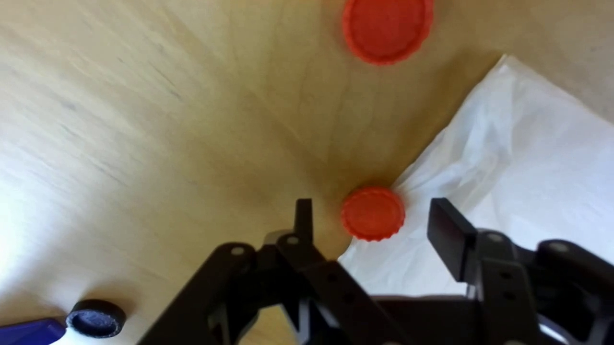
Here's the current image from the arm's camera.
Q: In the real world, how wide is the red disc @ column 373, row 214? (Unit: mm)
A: 33
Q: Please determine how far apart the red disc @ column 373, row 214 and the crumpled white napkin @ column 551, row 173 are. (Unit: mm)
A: 90
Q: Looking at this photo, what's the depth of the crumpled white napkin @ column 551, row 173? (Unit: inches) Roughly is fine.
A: 7
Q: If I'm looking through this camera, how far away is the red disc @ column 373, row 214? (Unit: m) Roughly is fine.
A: 0.18
